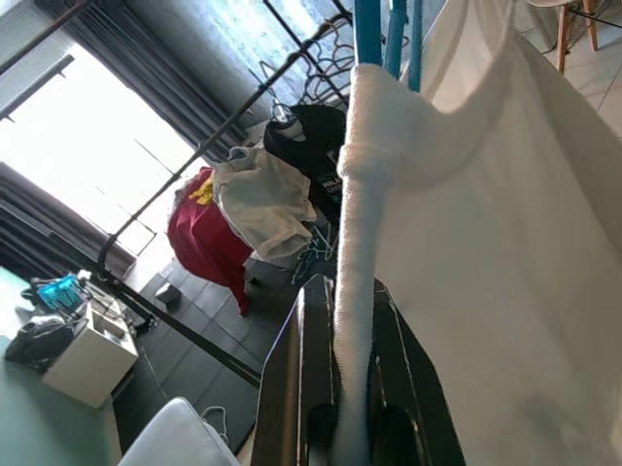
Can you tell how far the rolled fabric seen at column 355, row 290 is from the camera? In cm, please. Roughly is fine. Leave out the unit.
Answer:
8
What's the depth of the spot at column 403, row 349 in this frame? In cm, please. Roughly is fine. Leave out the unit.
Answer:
7
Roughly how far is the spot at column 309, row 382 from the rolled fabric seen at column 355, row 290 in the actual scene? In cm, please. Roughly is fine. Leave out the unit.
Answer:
2
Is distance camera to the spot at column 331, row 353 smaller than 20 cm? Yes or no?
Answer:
yes
